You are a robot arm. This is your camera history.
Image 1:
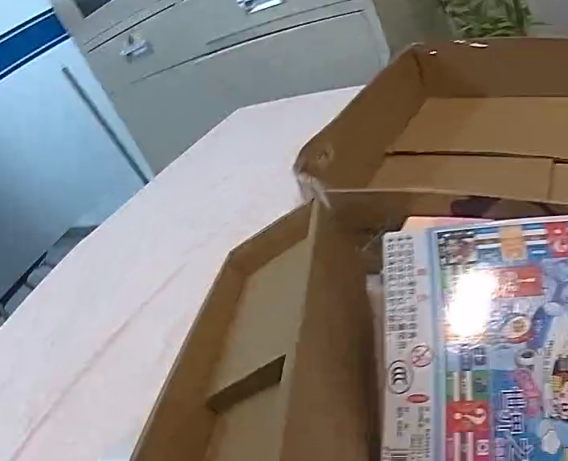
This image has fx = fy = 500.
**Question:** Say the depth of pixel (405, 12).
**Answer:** Around 38.1 inches.

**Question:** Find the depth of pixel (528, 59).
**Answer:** Around 21.3 inches.

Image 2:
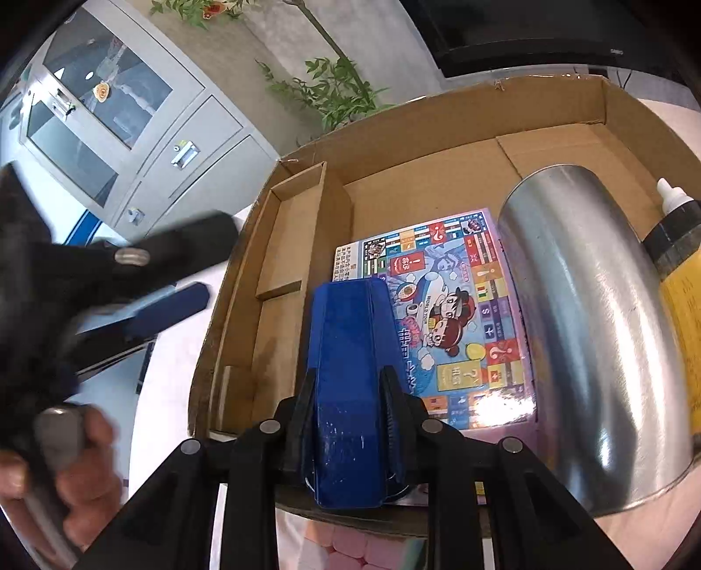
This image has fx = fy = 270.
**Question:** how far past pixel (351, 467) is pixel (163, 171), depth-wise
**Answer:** Around 19.7 inches.

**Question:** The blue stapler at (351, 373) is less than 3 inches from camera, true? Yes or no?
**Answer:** No.

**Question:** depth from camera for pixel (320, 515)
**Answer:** Around 4.0 inches.

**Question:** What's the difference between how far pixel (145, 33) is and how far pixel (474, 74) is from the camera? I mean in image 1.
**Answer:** Around 22.8 inches.

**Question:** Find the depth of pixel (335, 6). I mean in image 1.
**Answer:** Around 35.2 inches.

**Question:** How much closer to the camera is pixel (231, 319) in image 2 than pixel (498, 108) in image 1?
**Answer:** 13.6 inches.

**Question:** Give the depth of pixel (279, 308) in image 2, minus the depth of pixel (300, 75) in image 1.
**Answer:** -32.5 inches.

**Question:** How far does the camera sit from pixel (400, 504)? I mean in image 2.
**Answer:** Around 3.7 inches.

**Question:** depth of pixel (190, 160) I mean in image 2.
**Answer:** Around 22.4 inches.

